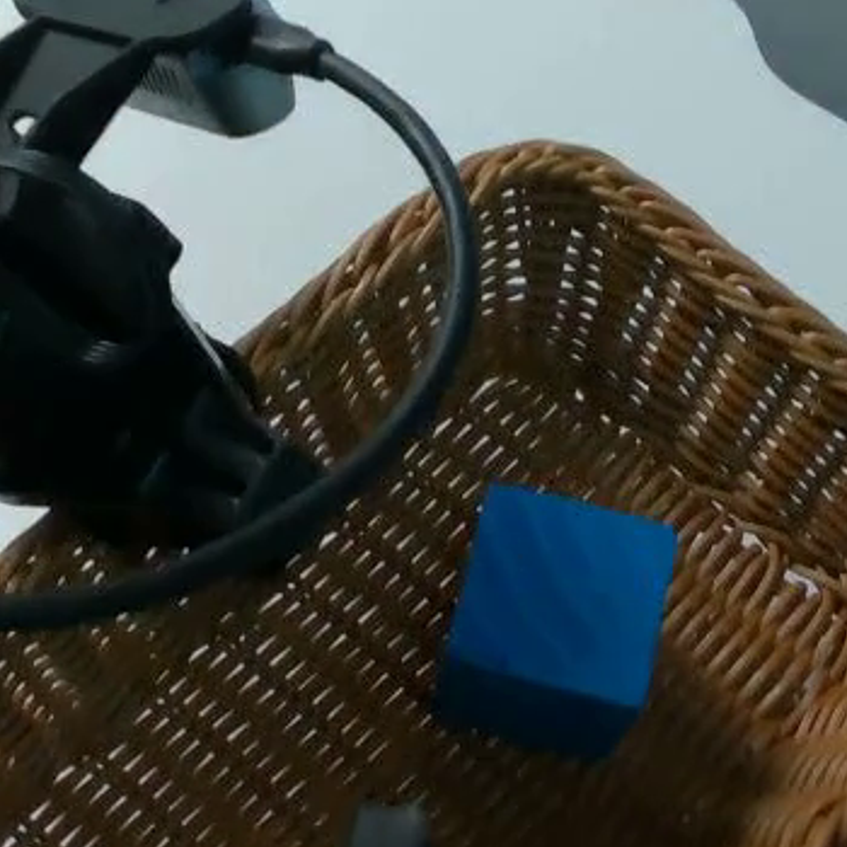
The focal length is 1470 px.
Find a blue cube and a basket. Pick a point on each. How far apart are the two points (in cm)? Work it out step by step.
Blue cube: pixel (560, 615), depth ≈ 38.0 cm
Basket: pixel (32, 845), depth ≈ 41.2 cm
Difference in the image plane ≈ 15.7 cm
Depth difference = 41.2 - 38.0 = 3.2 cm
Straight-line distance = √(difference in the image plane² + depth difference²) = √(15.7² + 3.2²) = 16.0 cm
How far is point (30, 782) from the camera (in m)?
0.41
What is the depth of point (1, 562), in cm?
36.8
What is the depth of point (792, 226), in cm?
56.0
